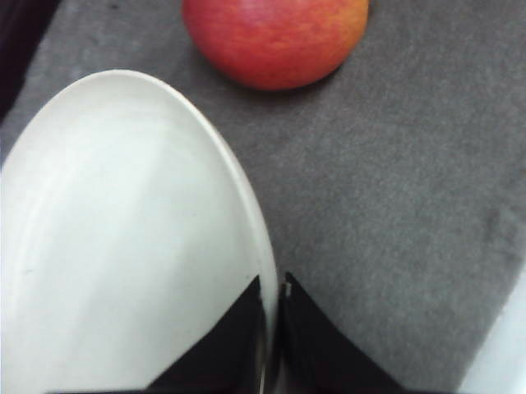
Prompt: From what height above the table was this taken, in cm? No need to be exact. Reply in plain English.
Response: It's 17 cm up.

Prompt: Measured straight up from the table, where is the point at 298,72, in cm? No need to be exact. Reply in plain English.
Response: It's 3 cm up.

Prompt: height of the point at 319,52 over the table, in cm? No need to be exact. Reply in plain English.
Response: It's 4 cm up.

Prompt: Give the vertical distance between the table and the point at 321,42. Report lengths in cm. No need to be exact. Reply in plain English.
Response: Its height is 4 cm.

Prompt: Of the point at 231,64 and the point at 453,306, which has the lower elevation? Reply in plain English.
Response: The point at 453,306 is lower.

